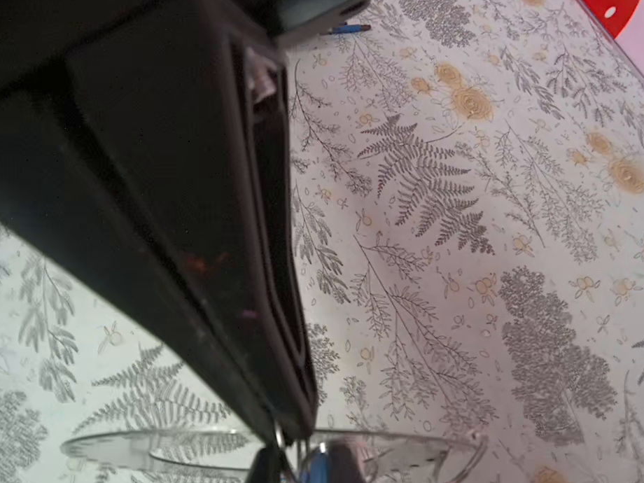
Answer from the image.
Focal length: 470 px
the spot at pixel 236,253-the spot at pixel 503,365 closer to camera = the spot at pixel 236,253
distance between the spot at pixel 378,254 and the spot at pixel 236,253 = 329 millimeters
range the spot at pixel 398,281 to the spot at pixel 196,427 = 183 millimeters
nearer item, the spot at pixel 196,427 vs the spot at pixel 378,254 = the spot at pixel 196,427
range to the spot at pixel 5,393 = 303 millimeters
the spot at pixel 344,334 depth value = 363 millimeters
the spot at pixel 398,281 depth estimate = 390 millimeters
